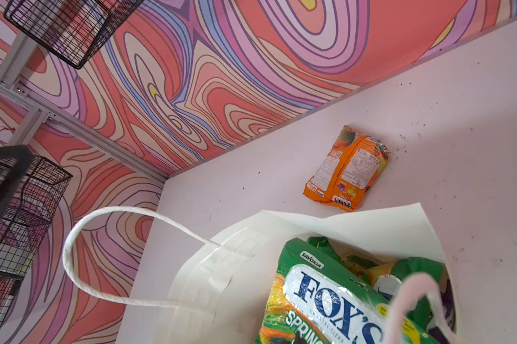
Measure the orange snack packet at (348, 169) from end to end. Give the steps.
Physical size ~ 13.9 cm
Opposite edges: (326, 204), (370, 137)
Size in the image = sqrt((370 - 326)**2 + (204 - 137)**2) = 80 px
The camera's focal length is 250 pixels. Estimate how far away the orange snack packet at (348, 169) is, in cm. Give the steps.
Depth = focal length * physical size / size in the image = 250 * 13.9 / 80 = 43.4 cm
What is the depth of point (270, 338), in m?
0.215
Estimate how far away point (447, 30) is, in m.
0.483
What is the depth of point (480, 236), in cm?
33.5
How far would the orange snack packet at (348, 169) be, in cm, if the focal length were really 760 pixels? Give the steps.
Depth = focal length * physical size / size in the image = 760 * 13.9 / 80 = 132.1 cm
